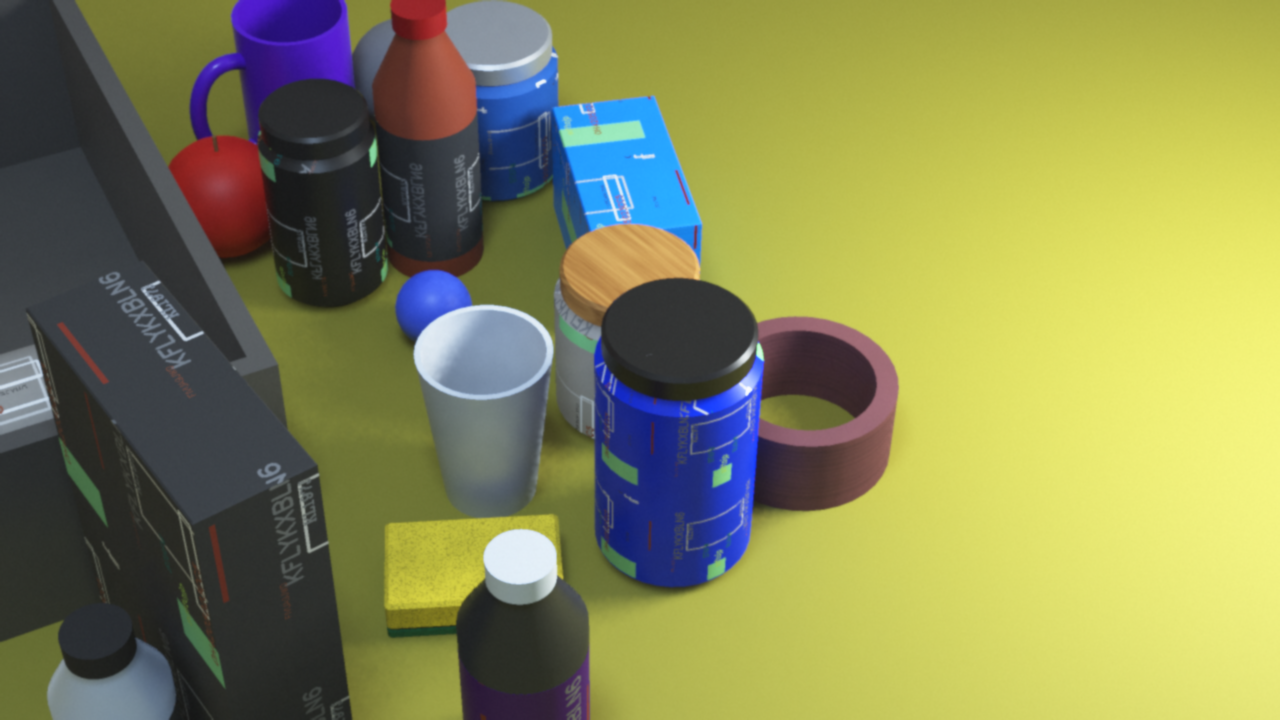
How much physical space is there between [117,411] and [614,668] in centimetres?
28.8

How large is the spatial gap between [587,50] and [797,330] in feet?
1.17

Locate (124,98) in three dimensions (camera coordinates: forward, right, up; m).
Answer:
(1.101, -0.282, 0.143)

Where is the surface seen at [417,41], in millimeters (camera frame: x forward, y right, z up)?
(1080, -120, 171)

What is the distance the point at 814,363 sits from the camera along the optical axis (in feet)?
3.58

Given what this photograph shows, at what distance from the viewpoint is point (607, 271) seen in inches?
40.71

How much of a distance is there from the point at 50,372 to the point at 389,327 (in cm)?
30.9

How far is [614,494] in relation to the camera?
97.3cm

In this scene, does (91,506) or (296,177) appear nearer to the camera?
(91,506)

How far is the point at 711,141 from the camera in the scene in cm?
127.9

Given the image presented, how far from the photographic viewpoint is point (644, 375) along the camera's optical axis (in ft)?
2.99

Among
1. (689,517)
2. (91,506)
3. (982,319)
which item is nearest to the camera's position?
(91,506)

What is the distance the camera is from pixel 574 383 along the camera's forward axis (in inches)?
41.63

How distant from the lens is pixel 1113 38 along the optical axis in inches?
53.98

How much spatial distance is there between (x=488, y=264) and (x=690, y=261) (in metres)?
0.19

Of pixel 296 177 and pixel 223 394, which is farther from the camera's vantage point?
pixel 296 177

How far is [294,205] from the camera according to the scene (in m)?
1.10
